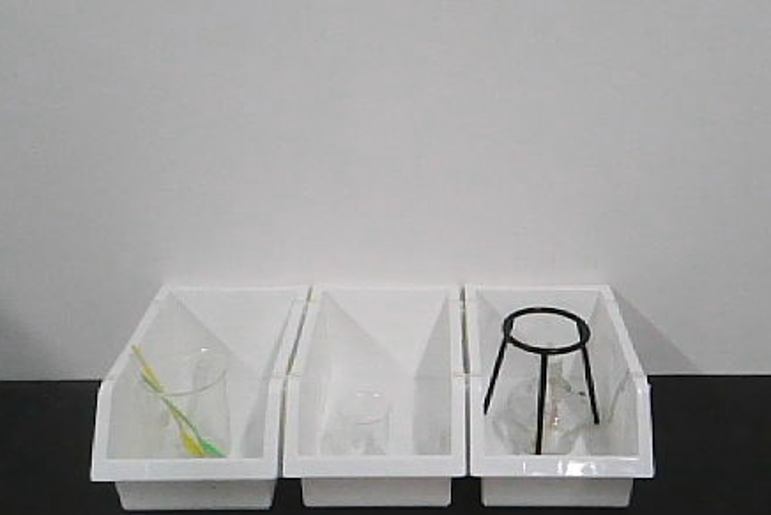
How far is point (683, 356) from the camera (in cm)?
95.0
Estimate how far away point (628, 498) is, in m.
0.76
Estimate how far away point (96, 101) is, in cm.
83.7
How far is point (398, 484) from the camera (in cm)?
75.3
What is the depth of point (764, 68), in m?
0.83
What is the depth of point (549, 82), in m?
0.83
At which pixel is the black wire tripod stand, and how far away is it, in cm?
(508, 342), 91.9 cm
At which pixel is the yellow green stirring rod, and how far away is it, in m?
(191, 438), 0.829 m
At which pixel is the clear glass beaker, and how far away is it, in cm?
(195, 374), 92.2 cm
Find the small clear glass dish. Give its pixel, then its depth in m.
(363, 416), 0.879 m
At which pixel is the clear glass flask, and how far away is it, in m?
(547, 413), 0.841 m
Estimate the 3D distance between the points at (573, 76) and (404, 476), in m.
0.40
